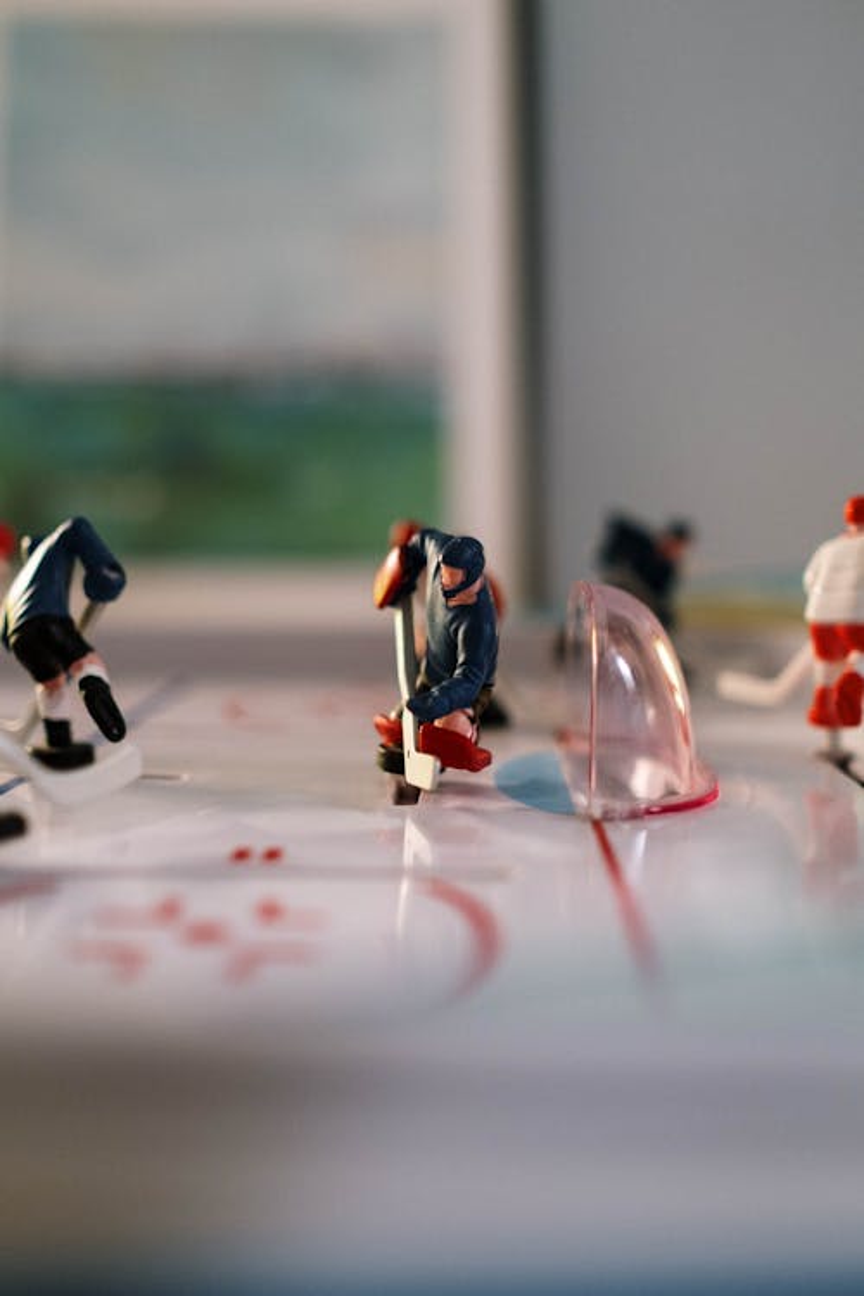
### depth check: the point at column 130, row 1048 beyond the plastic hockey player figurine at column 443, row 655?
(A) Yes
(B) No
(B)

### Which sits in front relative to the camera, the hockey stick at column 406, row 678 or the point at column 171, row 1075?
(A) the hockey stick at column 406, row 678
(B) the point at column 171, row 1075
(B)

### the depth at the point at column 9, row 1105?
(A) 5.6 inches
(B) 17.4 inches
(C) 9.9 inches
(C)

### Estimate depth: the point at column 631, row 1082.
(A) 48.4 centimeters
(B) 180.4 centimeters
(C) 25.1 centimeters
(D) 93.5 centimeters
(C)

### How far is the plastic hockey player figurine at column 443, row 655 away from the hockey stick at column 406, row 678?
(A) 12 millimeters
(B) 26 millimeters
(A)

